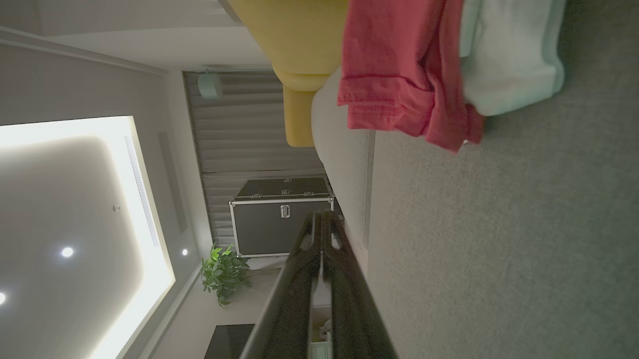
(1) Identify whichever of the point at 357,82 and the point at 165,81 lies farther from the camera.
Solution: the point at 165,81
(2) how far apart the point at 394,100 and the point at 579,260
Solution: 13.5 centimeters
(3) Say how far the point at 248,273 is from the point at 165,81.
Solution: 286.3 centimeters
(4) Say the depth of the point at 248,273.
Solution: 358.2 centimeters
